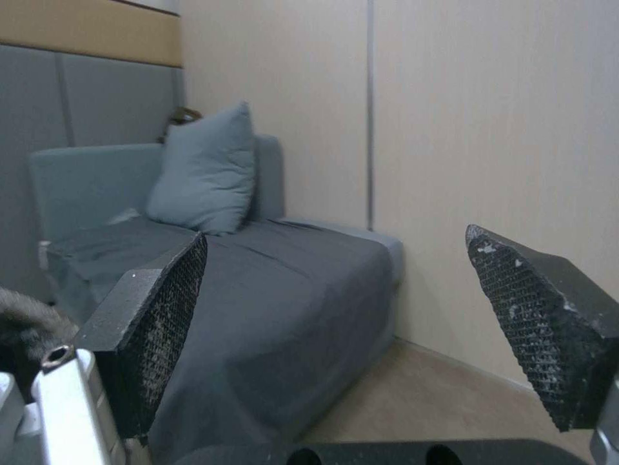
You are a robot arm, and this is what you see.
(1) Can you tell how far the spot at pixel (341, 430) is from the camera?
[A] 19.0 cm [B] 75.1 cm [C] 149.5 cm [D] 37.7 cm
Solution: B
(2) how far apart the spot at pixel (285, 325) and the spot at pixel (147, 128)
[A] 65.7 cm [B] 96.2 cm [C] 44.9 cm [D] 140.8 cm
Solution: D
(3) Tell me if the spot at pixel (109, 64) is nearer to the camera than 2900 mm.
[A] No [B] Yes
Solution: B
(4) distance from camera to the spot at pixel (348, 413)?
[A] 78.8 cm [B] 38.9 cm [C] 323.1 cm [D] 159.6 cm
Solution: A
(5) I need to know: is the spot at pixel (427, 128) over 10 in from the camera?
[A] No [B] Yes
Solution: B
